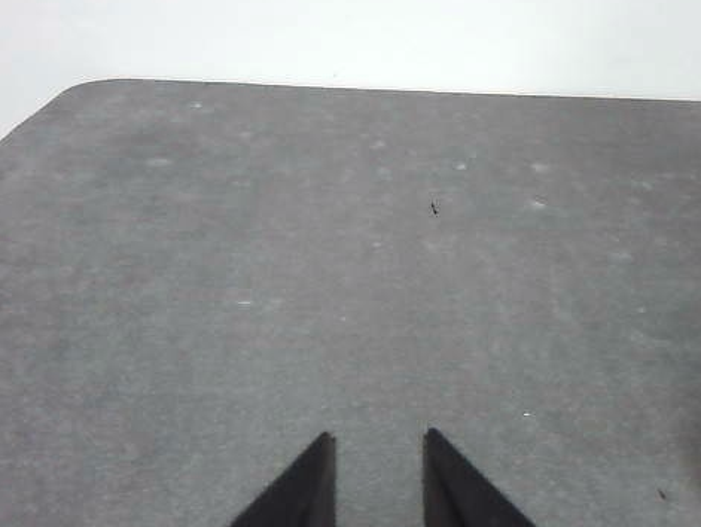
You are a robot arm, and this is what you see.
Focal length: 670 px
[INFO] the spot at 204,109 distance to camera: 64.3 cm
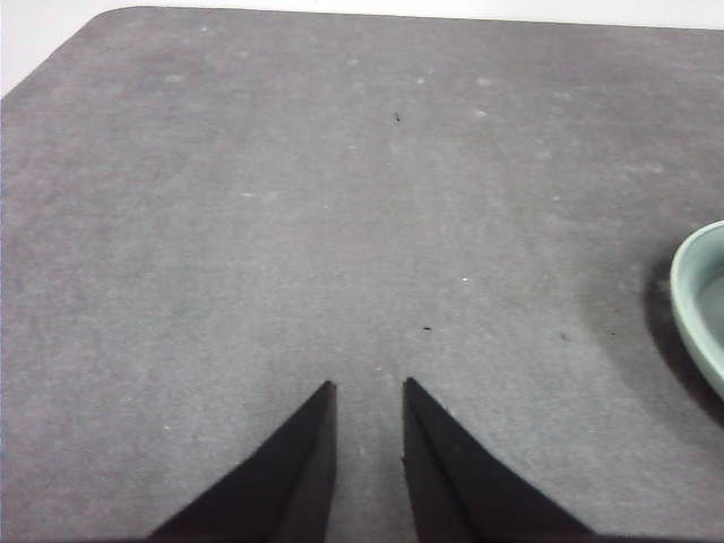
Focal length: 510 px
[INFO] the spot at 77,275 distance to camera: 29.1 cm
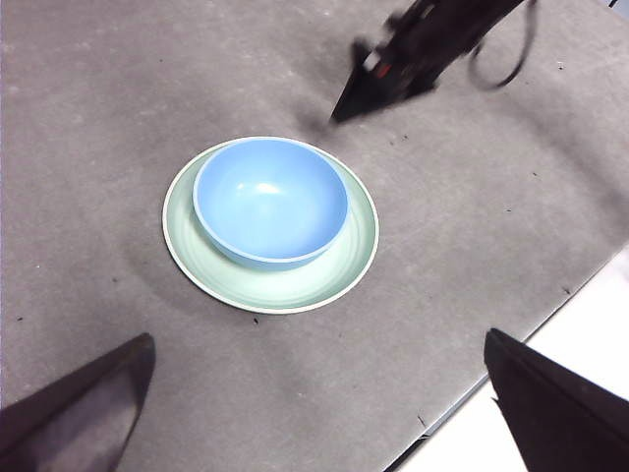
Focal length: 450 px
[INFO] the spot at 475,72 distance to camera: 65.0 cm
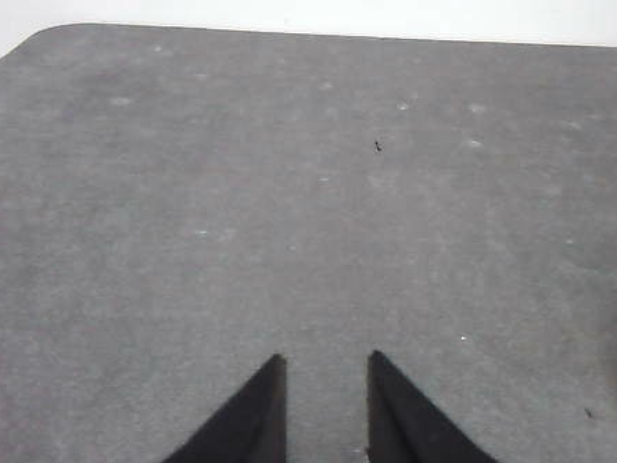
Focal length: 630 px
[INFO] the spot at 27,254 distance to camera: 34.7 cm
